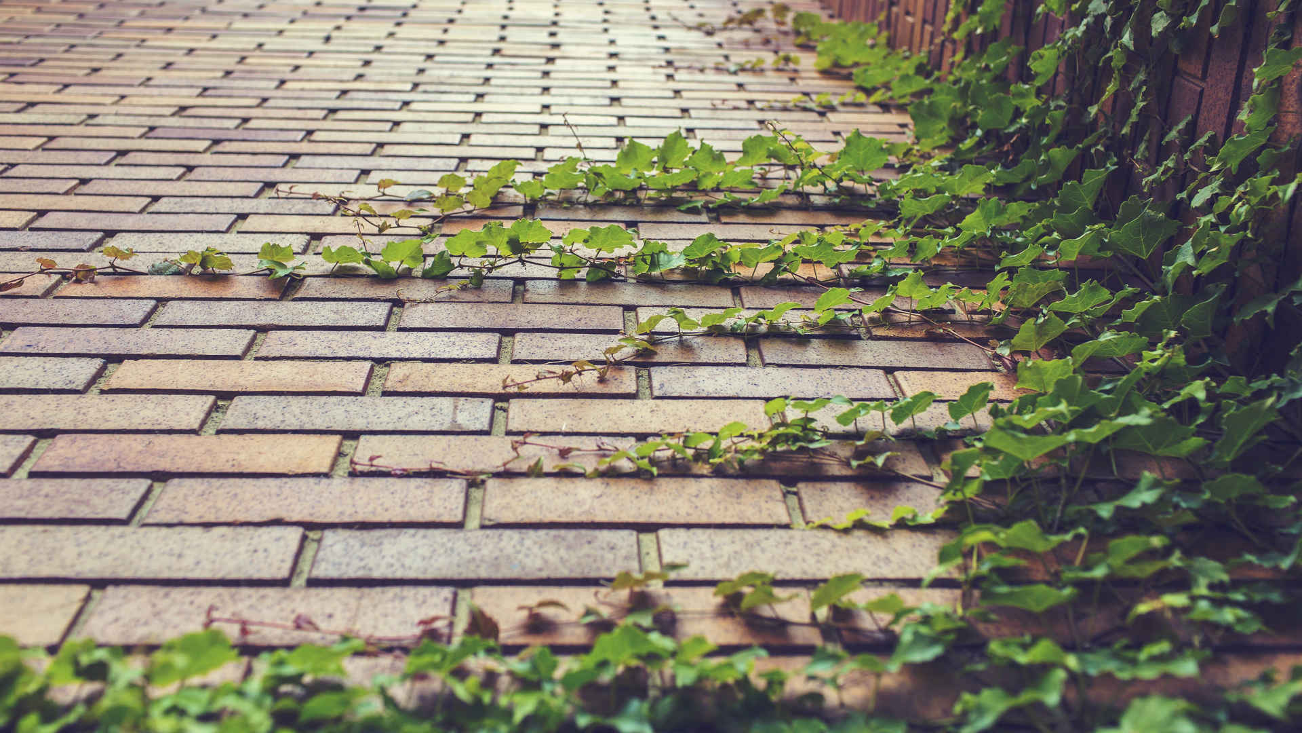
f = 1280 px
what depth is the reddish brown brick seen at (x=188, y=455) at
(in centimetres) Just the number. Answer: 86.4
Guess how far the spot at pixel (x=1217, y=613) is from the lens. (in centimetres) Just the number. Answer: 72.5
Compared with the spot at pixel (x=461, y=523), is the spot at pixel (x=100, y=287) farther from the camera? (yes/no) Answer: yes
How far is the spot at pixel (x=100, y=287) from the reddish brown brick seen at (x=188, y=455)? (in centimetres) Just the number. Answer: 29.0
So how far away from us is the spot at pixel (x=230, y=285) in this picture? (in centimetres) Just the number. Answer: 108.9
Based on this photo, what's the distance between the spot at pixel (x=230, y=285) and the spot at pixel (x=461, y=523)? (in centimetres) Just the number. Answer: 40.0
